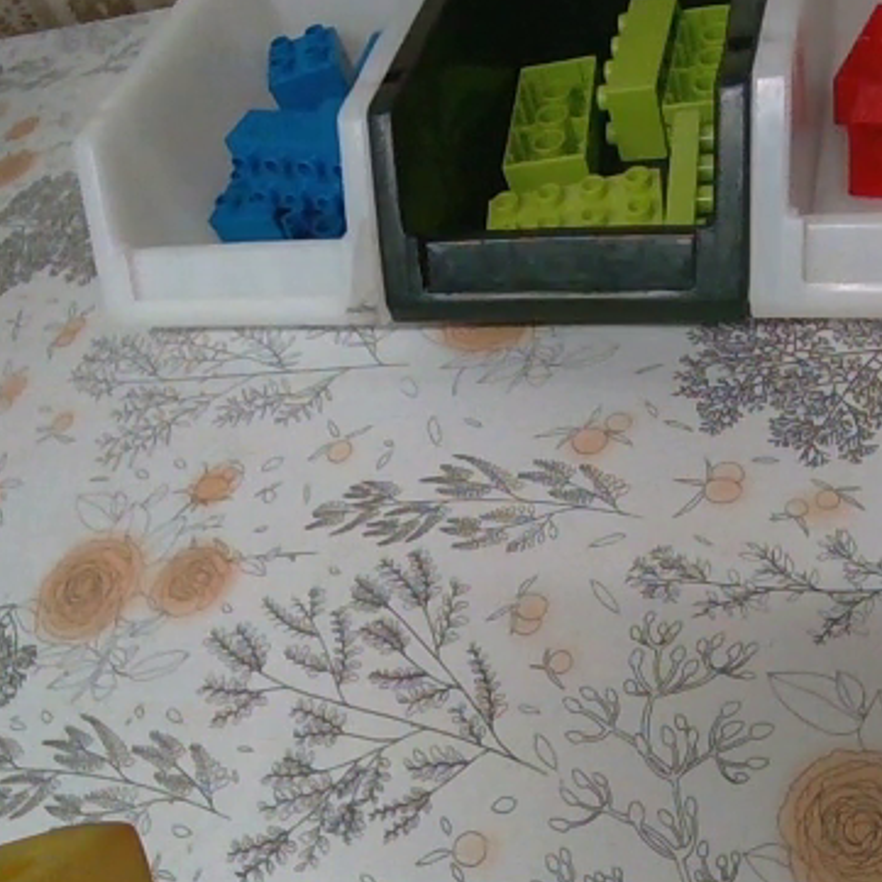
- In the horizontal range covered by the lime green lego at (638, 52) and the small blue brick at (309, 69), is the small blue brick at (309, 69) at the right or left end?
- Left.
- A tight bounding box around the lime green lego at (638, 52) must grow to also include the small blue brick at (309, 69). Which side edge has to be pushed outward, the left or right one?
- Left.
